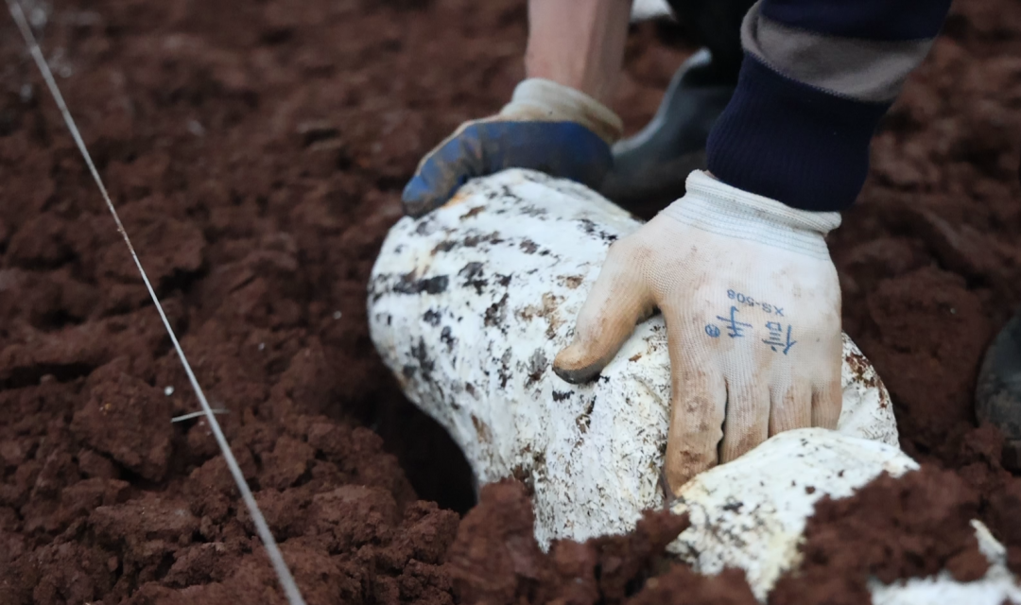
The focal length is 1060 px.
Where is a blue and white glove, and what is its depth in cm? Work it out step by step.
Location: (521, 143)
Endpoints: (405, 188), (614, 114)
Size in pixels = √((614 − 405)² + (188 − 114)²) = 222 px
Physical size ≈ 14.8 cm
Distance = focal length × physical size ÷ size in pixels = 1060 × 14.8 ÷ 222 = 70.7 cm
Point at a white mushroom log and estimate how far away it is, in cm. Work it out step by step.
Location: (508, 342)
Endpoints: (389, 240), (895, 444)
Size in pixels = √((895 − 389)² + (444 − 240)²) = 546 px
Physical size ≈ 29.5 cm
Distance = focal length × physical size ÷ size in pixels = 1060 × 29.5 ÷ 546 = 57.3 cm
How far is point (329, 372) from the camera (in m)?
0.68
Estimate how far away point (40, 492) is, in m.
0.58
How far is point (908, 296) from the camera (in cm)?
67.9
